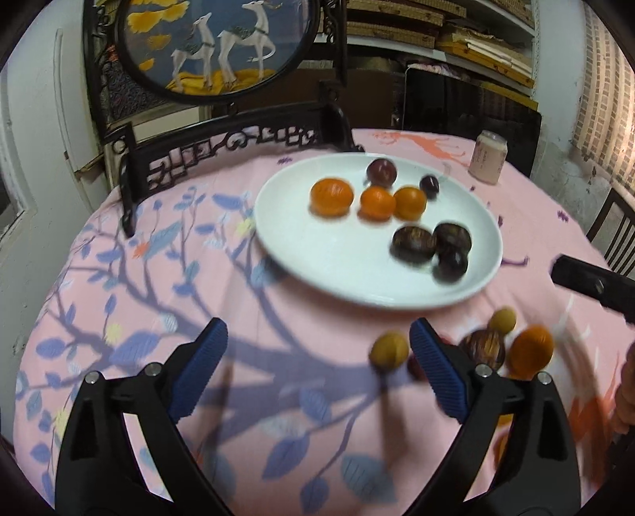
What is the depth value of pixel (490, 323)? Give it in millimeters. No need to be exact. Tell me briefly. Depth: 159 millimeters.
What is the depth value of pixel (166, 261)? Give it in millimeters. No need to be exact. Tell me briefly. Depth: 216 millimeters.
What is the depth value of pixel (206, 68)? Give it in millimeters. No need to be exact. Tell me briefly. Depth: 237 millimeters.
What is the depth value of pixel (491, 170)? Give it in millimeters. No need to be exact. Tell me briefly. Depth: 342 millimeters.
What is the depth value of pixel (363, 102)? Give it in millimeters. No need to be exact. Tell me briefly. Depth: 939 millimeters.
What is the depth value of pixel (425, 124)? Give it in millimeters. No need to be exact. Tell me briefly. Depth: 949 millimeters.
